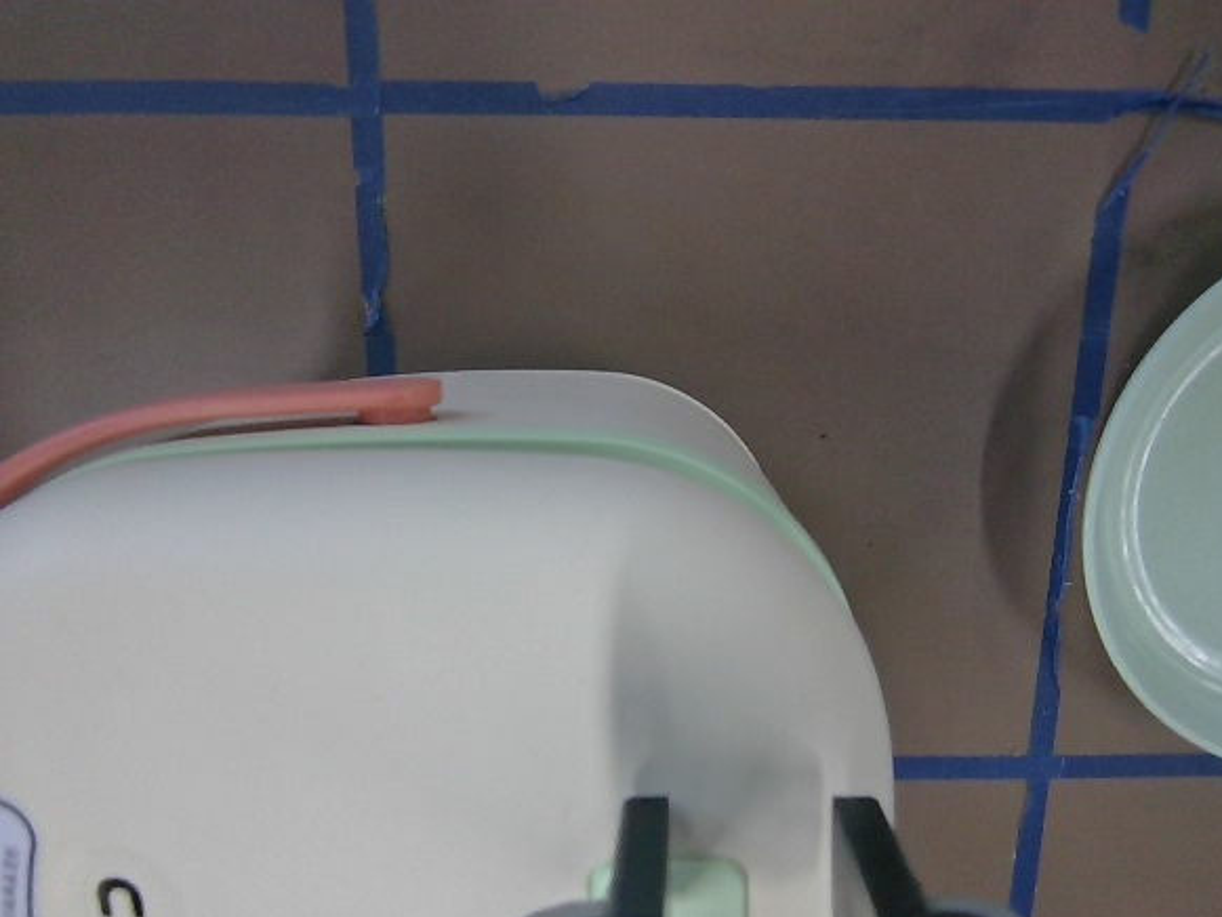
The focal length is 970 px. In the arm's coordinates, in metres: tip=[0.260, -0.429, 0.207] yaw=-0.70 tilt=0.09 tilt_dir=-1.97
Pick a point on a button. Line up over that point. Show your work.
Button: at (705, 894)
Going straight down, the gripper lands at: (745, 832)
Error right in the picture ~ -0.008 m
Error up in the picture ~ -0.009 m
Picture right, in the arm's axes = (cos(yaw), sin(yaw)) = (cos(-0.70), sin(-0.70)) = (0.765, -0.644)
Picture up, in the arm's axes = (-sin(yaw), cos(yaw)) = (0.644, 0.765)
Move = error right * picture right + error up * picture up = -0.008 * (0.765, -0.644) + (-0.009) * (0.644, 0.765) = (-0.012, -0.002) m
Target = tip + move = (0.260, -0.429) + (-0.012, -0.002) = (0.248, -0.431) m
Length of the move = sqrt((-0.012)**2 + (-0.002)**2) = 0.012 m
Lined up to begin with (within 0.02 m)? 0.012 < 0.02, so yes
